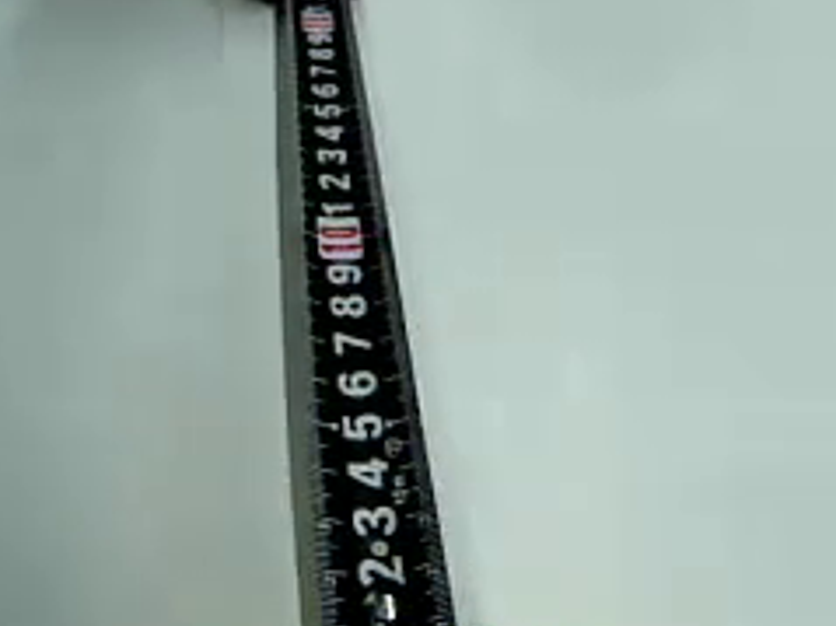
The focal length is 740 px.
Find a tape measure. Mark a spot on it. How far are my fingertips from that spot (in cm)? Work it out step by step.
Where the fingertips would meet: pixel (424, 624), depth ≈ 12.5 cm
Tape measure: pixel (365, 466), depth ≈ 14.1 cm
Ahead = object depth − fingertip depth = 14.1 − 12.5 = 1.6 cm
Right of the fingertips ≈ -1.1 cm
Down from the fingertips ≈ -2.7 cm
Distance = √(ahead² + right² + down²) = √(1.6² + (-1.1)² + (-2.7)²) = 3.3 cm
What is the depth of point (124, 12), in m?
0.264
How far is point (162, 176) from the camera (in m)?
0.205
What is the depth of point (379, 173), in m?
0.196
